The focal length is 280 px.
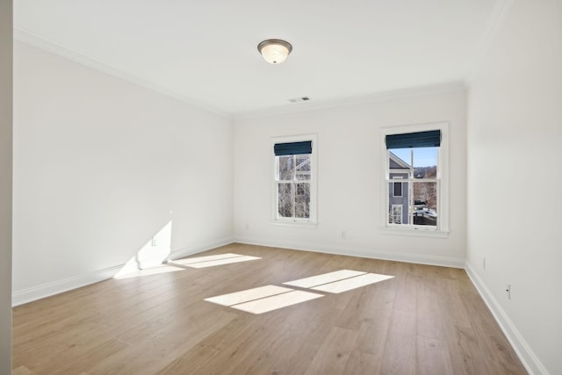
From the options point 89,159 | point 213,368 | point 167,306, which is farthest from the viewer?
point 89,159

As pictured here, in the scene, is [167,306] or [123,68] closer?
[167,306]

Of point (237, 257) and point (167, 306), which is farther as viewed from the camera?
point (237, 257)

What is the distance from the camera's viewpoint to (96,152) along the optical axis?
3465mm

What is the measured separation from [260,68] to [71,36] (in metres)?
2.04

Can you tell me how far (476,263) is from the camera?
3398 millimetres

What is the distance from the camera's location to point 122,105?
3775 mm

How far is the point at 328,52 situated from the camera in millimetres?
3156

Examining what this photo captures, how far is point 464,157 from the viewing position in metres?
4.07

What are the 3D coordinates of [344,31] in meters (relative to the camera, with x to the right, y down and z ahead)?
(0.63, -1.55, 2.73)

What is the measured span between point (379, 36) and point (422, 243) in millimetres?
3128

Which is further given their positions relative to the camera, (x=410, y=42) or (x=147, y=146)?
(x=147, y=146)

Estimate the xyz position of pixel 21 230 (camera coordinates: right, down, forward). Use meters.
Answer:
(-2.64, 0.44, 2.80)

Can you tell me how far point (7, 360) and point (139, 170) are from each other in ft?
10.5

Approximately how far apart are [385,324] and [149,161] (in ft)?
12.3

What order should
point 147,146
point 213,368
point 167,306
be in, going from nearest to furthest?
point 213,368 → point 167,306 → point 147,146

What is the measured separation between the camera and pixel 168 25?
264 cm

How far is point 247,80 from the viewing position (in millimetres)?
4004

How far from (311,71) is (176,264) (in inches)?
137

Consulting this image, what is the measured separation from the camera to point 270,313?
8.77 ft

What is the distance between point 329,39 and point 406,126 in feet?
7.44

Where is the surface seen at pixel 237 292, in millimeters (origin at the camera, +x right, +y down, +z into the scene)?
(-502, 1217, 3180)

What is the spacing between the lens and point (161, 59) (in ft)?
11.0
